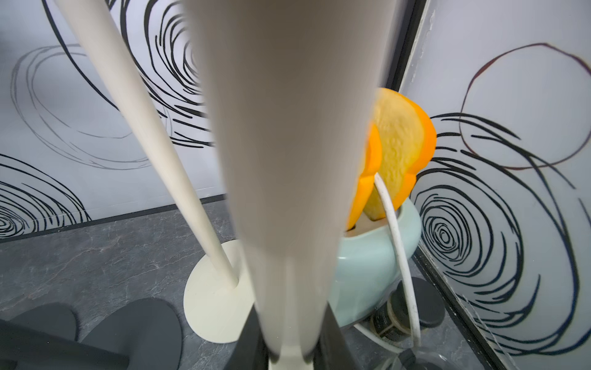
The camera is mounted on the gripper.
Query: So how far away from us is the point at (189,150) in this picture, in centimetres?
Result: Roughly 39.7 centimetres.
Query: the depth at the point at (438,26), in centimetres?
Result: Close to 28.7 centimetres.
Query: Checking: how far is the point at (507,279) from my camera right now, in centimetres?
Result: Depth: 25.5 centimetres.
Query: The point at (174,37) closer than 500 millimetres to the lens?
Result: Yes
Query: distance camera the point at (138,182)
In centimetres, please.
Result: The depth is 41.4 centimetres.
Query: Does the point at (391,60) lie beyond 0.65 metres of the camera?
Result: No
